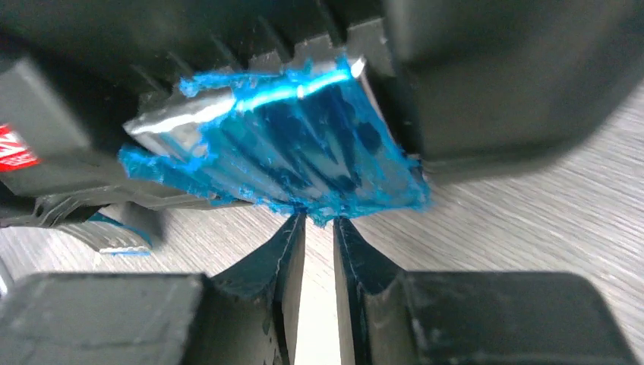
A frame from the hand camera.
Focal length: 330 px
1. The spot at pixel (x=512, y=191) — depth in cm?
About 17.2cm.
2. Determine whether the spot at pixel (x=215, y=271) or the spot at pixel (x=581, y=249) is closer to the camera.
The spot at pixel (x=581, y=249).
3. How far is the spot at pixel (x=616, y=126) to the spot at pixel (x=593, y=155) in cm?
About 1.7cm.
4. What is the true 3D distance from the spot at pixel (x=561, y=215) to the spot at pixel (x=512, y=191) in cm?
About 2.5cm.
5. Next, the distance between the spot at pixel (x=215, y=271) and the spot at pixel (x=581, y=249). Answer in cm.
About 22.5cm.
